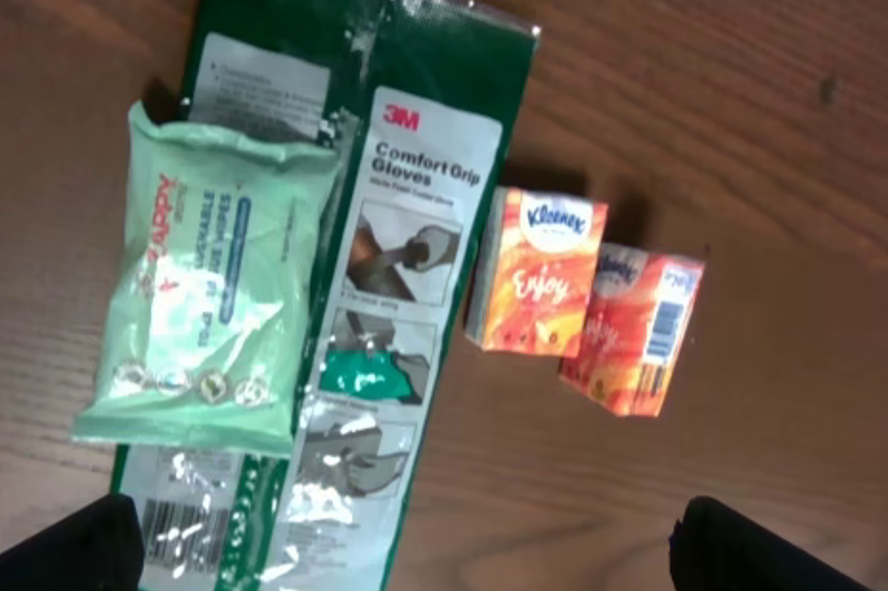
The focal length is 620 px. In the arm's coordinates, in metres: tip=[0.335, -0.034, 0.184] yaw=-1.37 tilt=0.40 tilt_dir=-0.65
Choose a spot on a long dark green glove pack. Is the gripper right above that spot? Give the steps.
Long dark green glove pack: pixel (362, 64)
Spot straight below the gripper: (279, 320)
Offset right in the picture ≈ 0.037 m
Offset up in the picture ≈ 0.102 m
Picture right, in the arm's axes = (cos(yaw), sin(yaw)) = (cos(-1.37), sin(-1.37)) = (0.199, -0.980)
Picture up, in the arm's axes = (-sin(yaw), cos(yaw)) = (0.980, 0.199)
Move = offset right × picture right + offset up × picture up = 0.037 × (0.199, -0.980) + 0.102 × (0.980, 0.199) = (0.107, -0.016) m
Target = tip + move = (0.335, -0.034) + (0.107, -0.016) = (0.442, -0.050) m
Distance to move = √(0.107² + (-0.016)²) = 0.108 m
Lined up (within 0.02 m)? 0.108 ≥ 0.02, so no
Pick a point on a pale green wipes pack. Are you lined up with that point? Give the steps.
Pale green wipes pack: pixel (226, 199)
Spot straight below the gripper: (279, 320)
Offset right in the picture ≈ -0.019 m
Offset up in the picture ≈ 0.048 m
Picture right, in the arm's axes = (cos(yaw), sin(yaw)) = (cos(-1.37), sin(-1.37)) = (0.199, -0.980)
Picture up, in the arm's axes = (-sin(yaw), cos(yaw)) = (0.980, 0.199)
Move = offset right × picture right + offset up × picture up = -0.019 × (0.199, -0.980) + 0.048 × (0.980, 0.199) = (0.043, 0.028) m
Target = tip + move = (0.335, -0.034) + (0.043, 0.028) = (0.378, -0.006) m
Distance to move = √(0.043² + 0.028²) = 0.051 m
Lined up (within 0.02 m)? 0.051 ≥ 0.02, so no
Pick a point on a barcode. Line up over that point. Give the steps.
Barcode: pixel (182, 528)
Spot straight below the gripper: (279, 320)
Offset right in the picture ≈ -0.042 m
Offset up in the picture ≈ -0.096 m
Picture right, in the arm's axes = (cos(yaw), sin(yaw)) = (cos(-1.37), sin(-1.37)) = (0.199, -0.980)
Picture up, in the arm's axes = (-sin(yaw), cos(yaw)) = (0.980, 0.199)
Move = offset right × picture right + offset up × picture up = -0.042 × (0.199, -0.980) + (-0.096) × (0.980, 0.199) = (-0.102, 0.022) m
Target = tip + move = (0.335, -0.034) + (-0.102, 0.022) = (0.233, -0.012) m
Distance to move = √((-0.102)² + 0.022²) = 0.104 m
Lined up before moving (within 0.02 m)? 0.104 ≥ 0.02, so no
